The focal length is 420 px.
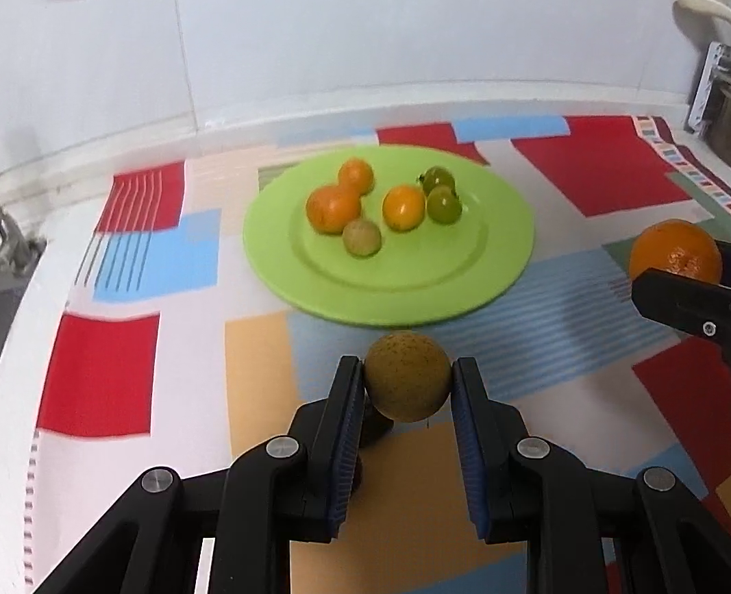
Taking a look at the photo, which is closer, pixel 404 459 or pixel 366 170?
pixel 404 459

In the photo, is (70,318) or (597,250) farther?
(597,250)

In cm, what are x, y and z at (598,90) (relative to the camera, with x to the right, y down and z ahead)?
(30.8, -27.4, 44.9)

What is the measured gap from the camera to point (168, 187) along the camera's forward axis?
0.381 m

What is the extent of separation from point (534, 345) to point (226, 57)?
0.375m

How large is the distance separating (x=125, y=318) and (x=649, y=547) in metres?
0.314

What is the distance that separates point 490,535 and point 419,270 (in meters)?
0.232

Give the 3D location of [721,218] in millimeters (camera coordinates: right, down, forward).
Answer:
(388, -78, 333)

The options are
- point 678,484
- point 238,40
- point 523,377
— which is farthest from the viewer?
point 238,40

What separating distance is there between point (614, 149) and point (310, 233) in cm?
38.5

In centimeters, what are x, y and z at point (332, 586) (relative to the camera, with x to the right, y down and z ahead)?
(-1.8, 13.1, 15.7)

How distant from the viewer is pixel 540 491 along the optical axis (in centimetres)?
6.7

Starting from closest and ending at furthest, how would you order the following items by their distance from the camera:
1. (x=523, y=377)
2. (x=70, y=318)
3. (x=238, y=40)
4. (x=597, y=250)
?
1. (x=523, y=377)
2. (x=70, y=318)
3. (x=597, y=250)
4. (x=238, y=40)

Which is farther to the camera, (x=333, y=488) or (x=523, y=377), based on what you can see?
(x=523, y=377)

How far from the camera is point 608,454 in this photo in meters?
0.189

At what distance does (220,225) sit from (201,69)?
16.7 cm

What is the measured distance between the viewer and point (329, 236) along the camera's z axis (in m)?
0.316

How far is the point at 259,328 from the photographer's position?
0.869 feet

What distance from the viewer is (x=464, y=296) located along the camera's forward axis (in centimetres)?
25.5

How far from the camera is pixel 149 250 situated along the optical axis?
1.066 ft

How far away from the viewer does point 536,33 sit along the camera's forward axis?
38.7cm

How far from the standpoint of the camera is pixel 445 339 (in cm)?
25.3

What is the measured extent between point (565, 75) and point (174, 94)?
18.15 inches
